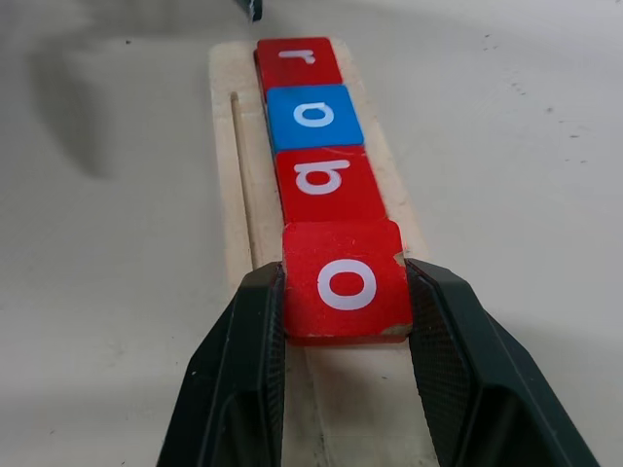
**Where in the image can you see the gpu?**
The camera can't see the gpu from here.

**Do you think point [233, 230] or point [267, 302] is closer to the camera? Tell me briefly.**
Point [267, 302] is nearer.

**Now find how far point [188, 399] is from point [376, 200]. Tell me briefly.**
About 7.8 cm apart.

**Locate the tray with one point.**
[231, 194]

